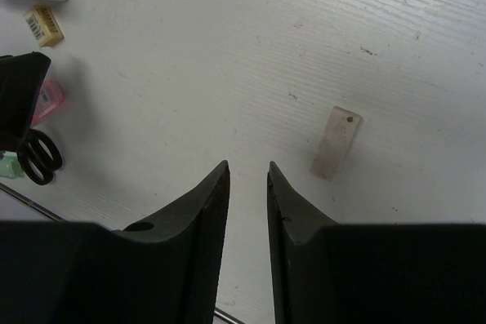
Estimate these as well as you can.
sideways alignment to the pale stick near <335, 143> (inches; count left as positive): -2
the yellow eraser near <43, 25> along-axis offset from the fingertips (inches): 7
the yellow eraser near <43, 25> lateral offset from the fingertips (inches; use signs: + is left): 8
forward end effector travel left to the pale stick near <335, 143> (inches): 2
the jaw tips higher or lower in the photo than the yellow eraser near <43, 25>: lower
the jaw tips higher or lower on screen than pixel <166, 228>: higher
